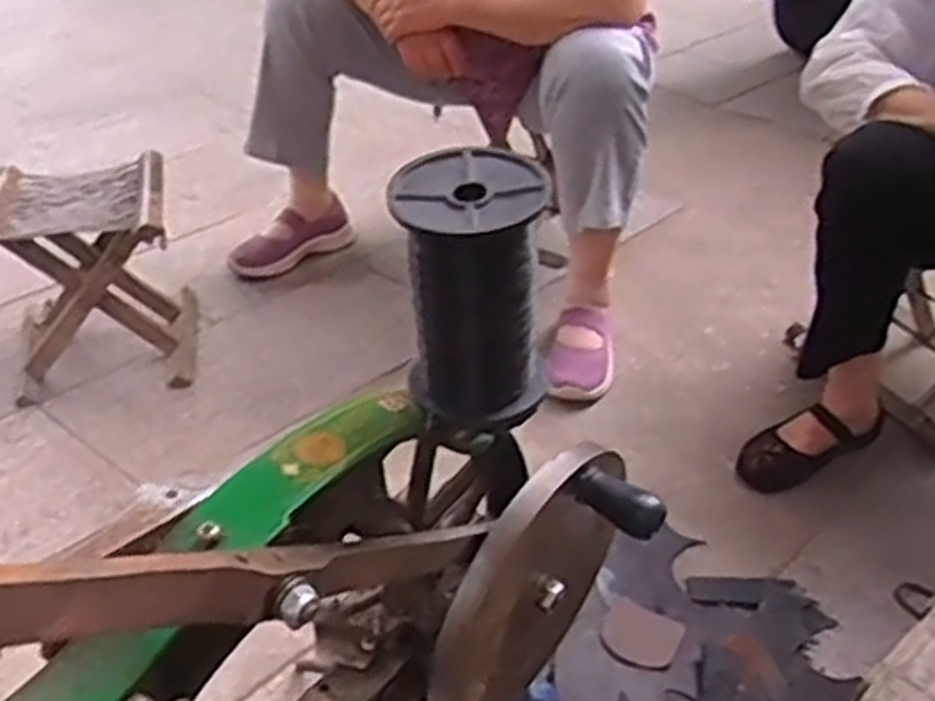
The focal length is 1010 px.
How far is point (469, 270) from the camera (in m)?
0.370
